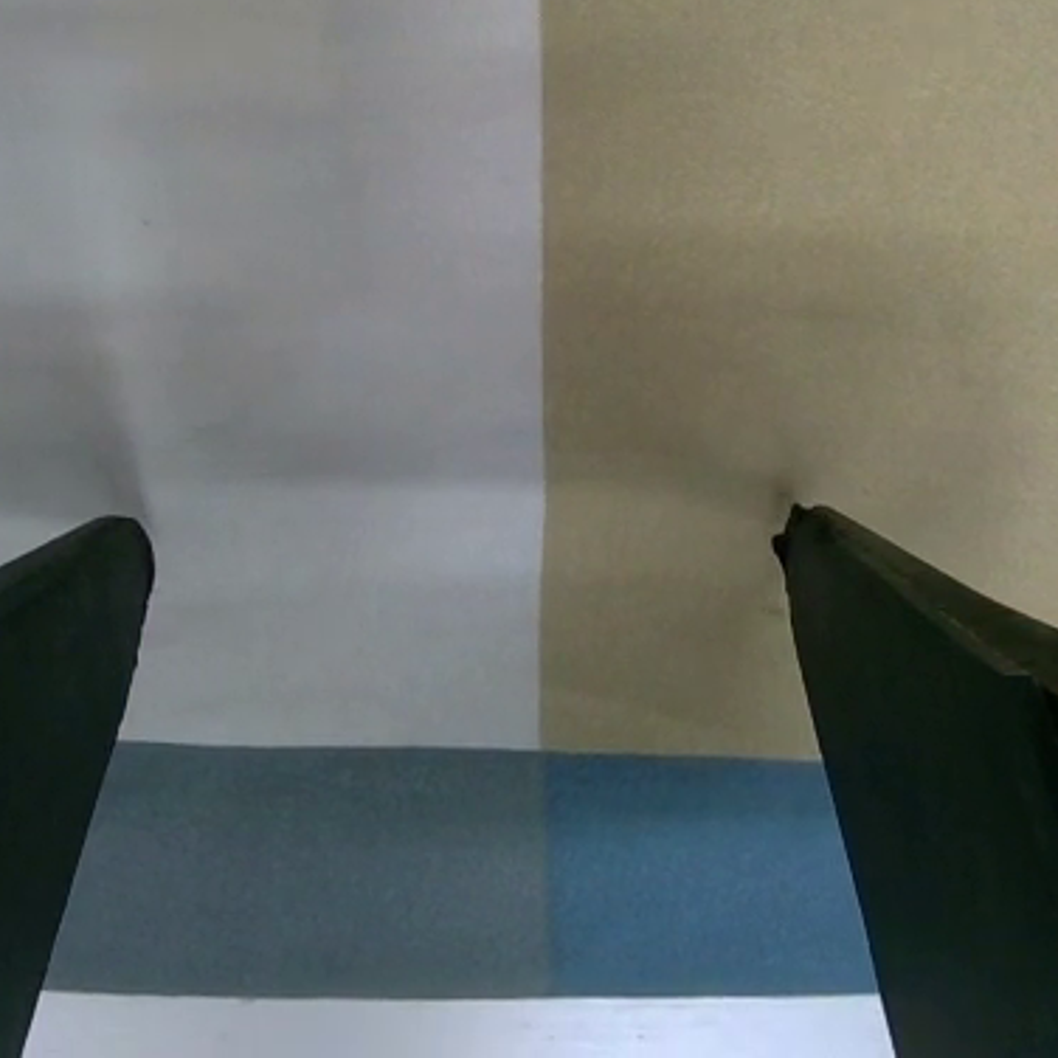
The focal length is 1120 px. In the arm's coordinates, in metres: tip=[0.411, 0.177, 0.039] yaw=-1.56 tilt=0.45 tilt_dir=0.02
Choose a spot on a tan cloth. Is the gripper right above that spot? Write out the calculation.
Tan cloth: pixel (969, 37)
Spot straight below the gripper: (466, 508)
Error right in the picture ~ 0.059 m
Error up in the picture ~ 0.063 m
Picture right, in the arm's axes = (cos(yaw), sin(yaw)) = (cos(-1.56), sin(-1.56)) = (0.011, -1.000)
Picture up, in the arm's axes = (-sin(yaw), cos(yaw)) = (1.000, 0.011)
Move = error right * picture right + error up * picture up = 0.059 * (0.011, -1.000) + 0.063 * (1.000, 0.011) = (0.064, -0.058) m
Goal = tip + move = (0.411, 0.177) + (0.064, -0.058) = (0.475, 0.119) m
Length of the move = sqrt(0.064**2 + (-0.058)**2) = 0.086 m
Lined up (within 0.02 m)? 0.086 >= 0.02, so no
